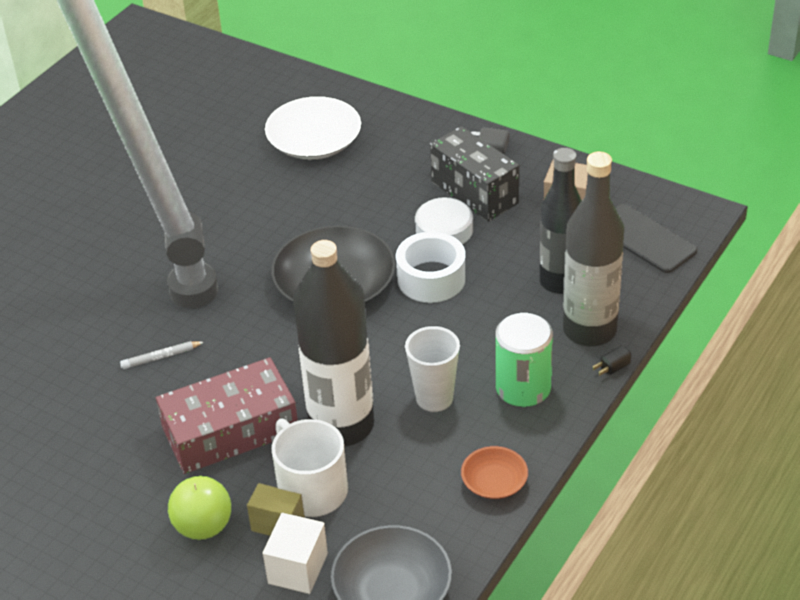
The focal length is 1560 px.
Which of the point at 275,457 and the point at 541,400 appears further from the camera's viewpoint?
the point at 541,400

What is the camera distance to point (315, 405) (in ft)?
6.606

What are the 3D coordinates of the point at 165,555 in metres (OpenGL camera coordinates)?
(-0.291, -0.317, -1.939)

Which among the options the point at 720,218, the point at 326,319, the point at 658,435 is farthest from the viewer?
the point at 720,218

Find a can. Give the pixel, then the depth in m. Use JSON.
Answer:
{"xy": [445, 219], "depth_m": 2.324}

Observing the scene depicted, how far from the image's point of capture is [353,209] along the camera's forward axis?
7.886ft

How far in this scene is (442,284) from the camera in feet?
7.304

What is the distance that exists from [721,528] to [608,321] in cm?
48.3

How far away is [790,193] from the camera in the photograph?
3519 millimetres

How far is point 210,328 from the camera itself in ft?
7.308

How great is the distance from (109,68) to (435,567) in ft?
2.445

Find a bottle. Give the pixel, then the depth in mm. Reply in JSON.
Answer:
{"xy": [593, 261], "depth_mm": 2059}

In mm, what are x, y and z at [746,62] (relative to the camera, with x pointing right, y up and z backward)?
(863, 592, -3888)

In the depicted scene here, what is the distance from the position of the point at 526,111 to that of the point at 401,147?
1.325 m

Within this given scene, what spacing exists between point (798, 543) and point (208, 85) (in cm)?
121.9

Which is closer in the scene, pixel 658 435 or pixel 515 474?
pixel 658 435

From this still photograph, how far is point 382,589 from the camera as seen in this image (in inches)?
74.12

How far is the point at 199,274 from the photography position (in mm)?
2237

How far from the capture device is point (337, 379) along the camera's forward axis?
196.6 centimetres
